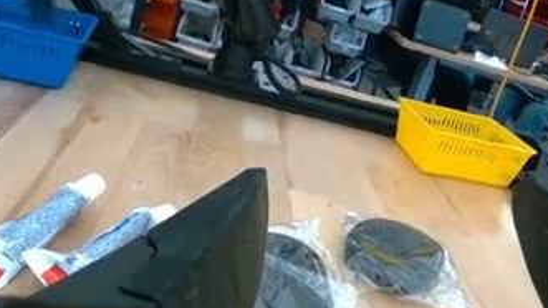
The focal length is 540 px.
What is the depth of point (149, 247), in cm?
7.1
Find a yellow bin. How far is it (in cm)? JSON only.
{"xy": [457, 144], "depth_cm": 63.2}
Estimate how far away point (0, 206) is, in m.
0.342
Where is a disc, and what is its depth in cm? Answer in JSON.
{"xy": [394, 254], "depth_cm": 41.7}
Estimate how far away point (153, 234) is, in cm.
7.6
